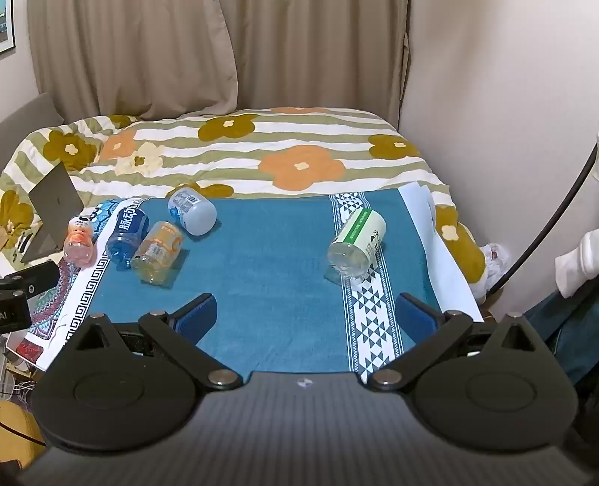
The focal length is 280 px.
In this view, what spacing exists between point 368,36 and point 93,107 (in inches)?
64.08

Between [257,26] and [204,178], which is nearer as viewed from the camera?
[204,178]

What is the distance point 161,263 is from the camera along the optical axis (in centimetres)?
35.0

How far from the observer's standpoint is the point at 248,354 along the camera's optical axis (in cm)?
30.4

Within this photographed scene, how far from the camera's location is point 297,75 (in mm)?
1327

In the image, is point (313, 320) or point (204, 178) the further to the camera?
point (204, 178)

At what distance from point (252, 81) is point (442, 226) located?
1227 millimetres

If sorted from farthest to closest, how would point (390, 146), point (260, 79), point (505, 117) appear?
point (260, 79) → point (390, 146) → point (505, 117)

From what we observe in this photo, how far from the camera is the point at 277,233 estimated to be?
451mm

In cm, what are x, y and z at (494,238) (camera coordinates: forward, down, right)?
(76.6, 2.8, 63.0)

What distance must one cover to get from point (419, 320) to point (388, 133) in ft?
3.918

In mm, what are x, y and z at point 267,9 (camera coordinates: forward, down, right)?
(1048, -1088, -177)

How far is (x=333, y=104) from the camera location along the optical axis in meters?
1.443

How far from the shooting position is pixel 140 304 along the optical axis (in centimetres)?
34.2

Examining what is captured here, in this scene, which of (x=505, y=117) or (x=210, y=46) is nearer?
(x=505, y=117)

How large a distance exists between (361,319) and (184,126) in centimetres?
118.2

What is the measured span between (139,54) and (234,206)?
1.343 metres

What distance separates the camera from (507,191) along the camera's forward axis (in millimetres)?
691

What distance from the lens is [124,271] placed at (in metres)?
0.382

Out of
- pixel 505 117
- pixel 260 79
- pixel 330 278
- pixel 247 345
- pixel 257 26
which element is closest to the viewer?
pixel 247 345

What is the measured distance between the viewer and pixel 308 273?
39.5 centimetres

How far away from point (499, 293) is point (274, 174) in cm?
85.0

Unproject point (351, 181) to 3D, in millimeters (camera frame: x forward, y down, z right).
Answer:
(864, -153, 150)
